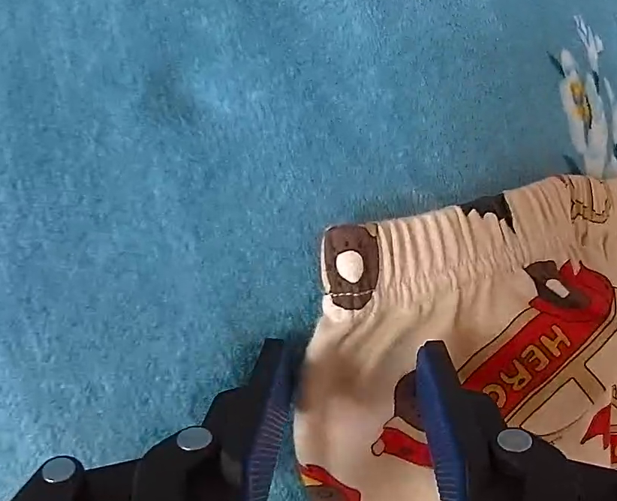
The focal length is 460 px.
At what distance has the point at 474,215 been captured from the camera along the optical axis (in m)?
0.143

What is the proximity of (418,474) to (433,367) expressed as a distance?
4.5 cm

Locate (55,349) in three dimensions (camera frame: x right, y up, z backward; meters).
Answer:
(-0.059, -0.023, -0.094)

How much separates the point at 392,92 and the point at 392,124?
1.1 centimetres

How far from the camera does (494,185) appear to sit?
0.534 feet

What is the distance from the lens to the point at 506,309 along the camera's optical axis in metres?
0.145

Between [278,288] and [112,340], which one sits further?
[278,288]

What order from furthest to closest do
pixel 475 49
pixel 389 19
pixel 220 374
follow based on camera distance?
pixel 475 49
pixel 389 19
pixel 220 374

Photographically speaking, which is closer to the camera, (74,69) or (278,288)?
(74,69)

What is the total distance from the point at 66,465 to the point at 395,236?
0.338 feet

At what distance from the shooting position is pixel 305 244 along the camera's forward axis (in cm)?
12.5

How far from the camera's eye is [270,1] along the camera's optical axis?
117 mm

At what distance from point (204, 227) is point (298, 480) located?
0.251 feet

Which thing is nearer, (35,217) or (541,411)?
(35,217)

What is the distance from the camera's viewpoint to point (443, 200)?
15.0 centimetres

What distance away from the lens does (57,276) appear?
9.5 cm

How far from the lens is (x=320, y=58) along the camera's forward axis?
12.5 cm

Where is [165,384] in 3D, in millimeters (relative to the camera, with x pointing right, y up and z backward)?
(-35, -33, -107)

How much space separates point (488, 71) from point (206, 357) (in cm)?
14.4

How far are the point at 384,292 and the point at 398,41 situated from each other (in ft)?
0.268

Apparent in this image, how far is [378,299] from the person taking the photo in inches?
5.06

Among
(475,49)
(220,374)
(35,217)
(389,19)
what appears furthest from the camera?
(475,49)

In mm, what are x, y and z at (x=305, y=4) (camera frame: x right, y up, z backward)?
(-2, 72, -122)
